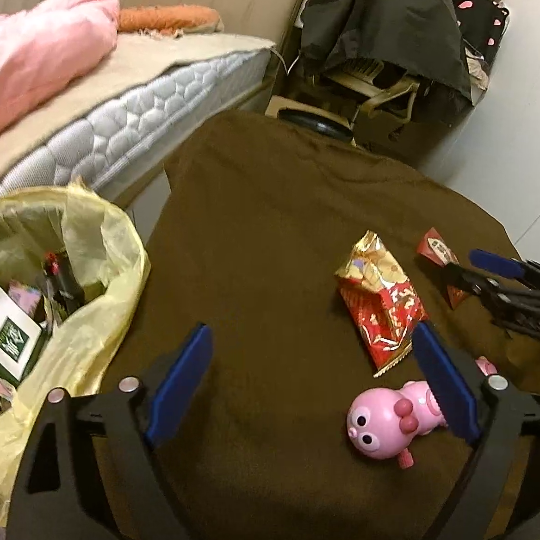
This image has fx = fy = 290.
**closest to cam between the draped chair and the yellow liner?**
The yellow liner

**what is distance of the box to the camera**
~9.5 inches

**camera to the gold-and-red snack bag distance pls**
~6.5 inches

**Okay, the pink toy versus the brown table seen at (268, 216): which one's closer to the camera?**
The pink toy

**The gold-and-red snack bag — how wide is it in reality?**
~1.8 inches

